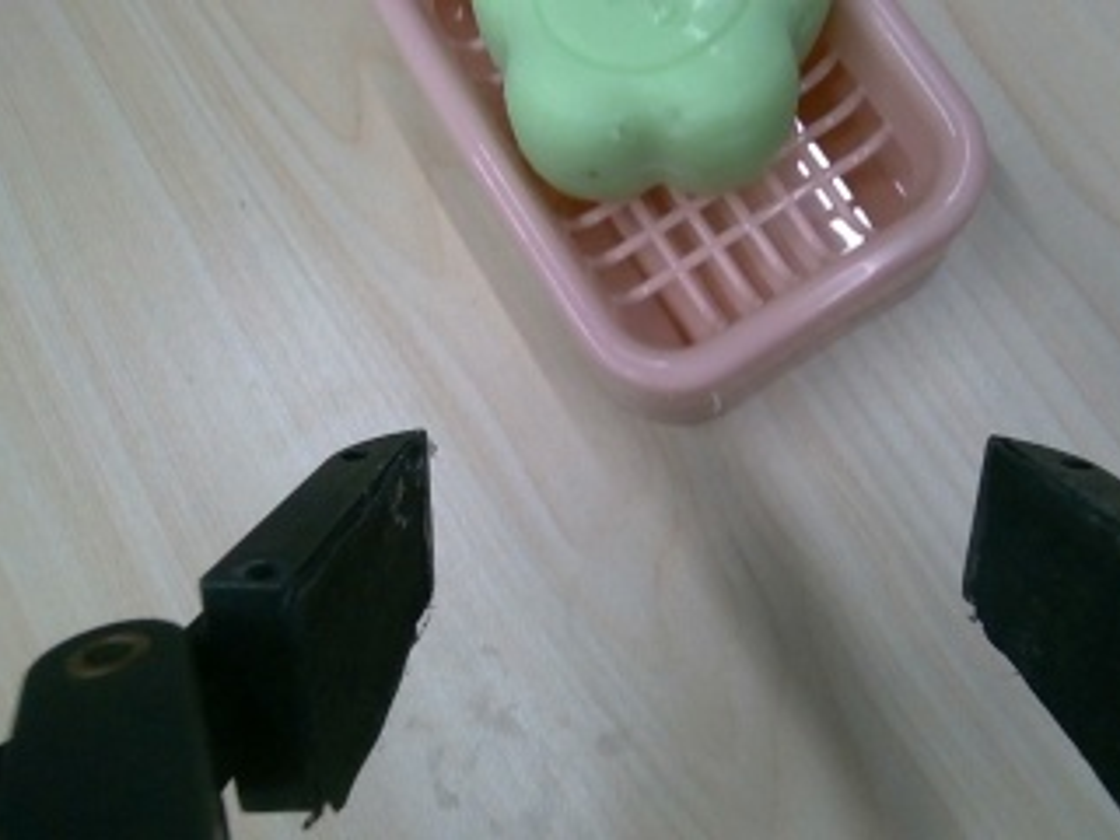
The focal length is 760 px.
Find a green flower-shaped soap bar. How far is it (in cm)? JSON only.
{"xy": [649, 82], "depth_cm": 12.6}
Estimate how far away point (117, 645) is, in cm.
6.3
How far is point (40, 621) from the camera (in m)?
0.18
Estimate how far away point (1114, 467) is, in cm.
15.6
